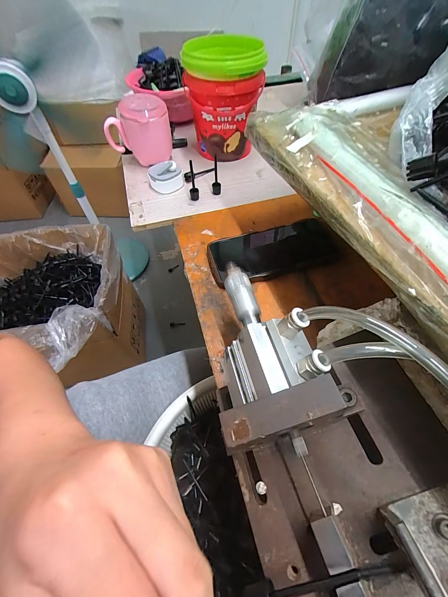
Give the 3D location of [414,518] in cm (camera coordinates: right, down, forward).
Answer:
(11.4, 13.2, 15.6)

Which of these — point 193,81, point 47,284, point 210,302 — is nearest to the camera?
point 210,302

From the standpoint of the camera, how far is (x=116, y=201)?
50.59 inches

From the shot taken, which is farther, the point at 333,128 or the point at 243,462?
the point at 333,128

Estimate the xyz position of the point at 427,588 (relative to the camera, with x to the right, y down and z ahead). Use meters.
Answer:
(0.089, 0.127, 0.114)

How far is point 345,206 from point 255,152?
38.4 cm

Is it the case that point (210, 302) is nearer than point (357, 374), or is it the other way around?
point (357, 374)

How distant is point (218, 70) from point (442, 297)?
1.428ft

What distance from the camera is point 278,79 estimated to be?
799mm

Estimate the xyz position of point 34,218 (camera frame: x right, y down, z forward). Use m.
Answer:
(-1.166, -0.492, 1.607)

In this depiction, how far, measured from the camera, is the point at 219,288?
1.072 feet

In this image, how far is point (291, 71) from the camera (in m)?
0.793

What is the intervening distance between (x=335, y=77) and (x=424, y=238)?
0.333 meters

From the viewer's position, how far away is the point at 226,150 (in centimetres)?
48.3

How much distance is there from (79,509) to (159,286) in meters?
1.200

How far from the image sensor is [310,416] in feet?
0.466

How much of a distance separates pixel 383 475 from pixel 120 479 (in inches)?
6.73

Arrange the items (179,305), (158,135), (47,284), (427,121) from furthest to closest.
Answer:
1. (179,305)
2. (47,284)
3. (158,135)
4. (427,121)

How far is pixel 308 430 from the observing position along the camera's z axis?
0.199 metres

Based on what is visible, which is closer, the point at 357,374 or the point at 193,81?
the point at 357,374

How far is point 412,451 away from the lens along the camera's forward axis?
174mm

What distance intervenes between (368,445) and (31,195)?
6.318 ft

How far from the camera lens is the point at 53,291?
78.7cm
